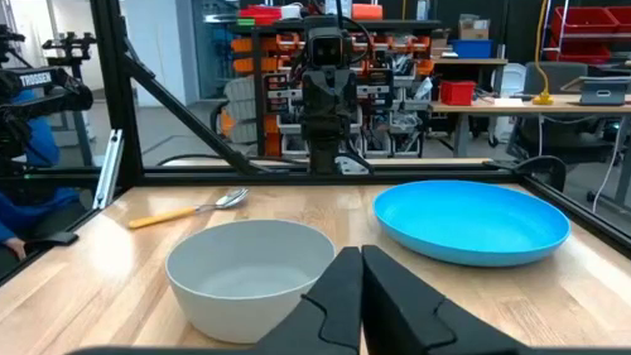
camera-to-point at (274, 163) distance (m): 0.86
camera-to-point at (413, 89) distance (m): 2.26
camera-to-point at (563, 90) distance (m): 2.47
camera-to-point at (391, 342) distance (m): 0.07
camera-to-point at (589, 201) distance (m): 2.88
camera-to-point at (548, 95) distance (m): 2.38
lens-to-point at (109, 78) distance (m): 0.69
